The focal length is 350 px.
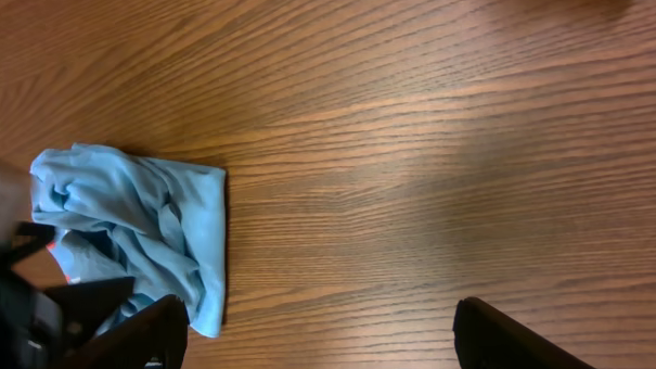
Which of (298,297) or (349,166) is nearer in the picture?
(349,166)

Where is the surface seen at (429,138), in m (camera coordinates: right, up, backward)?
(0.083, 0.038, -0.290)

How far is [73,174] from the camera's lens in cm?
33.5

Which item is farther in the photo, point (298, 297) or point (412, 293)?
point (298, 297)

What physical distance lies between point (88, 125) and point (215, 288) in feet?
0.809

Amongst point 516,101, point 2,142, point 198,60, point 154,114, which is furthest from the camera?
point 2,142

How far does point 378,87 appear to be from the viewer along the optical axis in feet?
0.973

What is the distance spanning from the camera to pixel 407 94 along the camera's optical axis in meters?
0.290

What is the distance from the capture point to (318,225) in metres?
0.335

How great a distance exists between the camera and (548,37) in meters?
0.253

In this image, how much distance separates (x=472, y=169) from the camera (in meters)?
0.285

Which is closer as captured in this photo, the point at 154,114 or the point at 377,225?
the point at 377,225

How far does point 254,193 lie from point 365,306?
0.505 ft

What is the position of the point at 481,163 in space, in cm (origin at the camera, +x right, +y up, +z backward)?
(12.2, 1.7, -28.1)

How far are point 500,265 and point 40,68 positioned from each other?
21.53 inches

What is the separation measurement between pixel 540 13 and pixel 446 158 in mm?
121

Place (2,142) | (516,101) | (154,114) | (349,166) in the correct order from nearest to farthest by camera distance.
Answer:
(516,101) → (349,166) → (154,114) → (2,142)

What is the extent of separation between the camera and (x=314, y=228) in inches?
13.25

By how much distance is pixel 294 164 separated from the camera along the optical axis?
33.2 centimetres

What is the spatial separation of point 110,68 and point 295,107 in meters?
0.228

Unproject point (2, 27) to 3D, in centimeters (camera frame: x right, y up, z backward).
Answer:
(-40.3, 19.4, -42.4)

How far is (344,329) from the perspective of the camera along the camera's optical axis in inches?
13.58

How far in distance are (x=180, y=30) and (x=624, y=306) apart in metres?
0.451
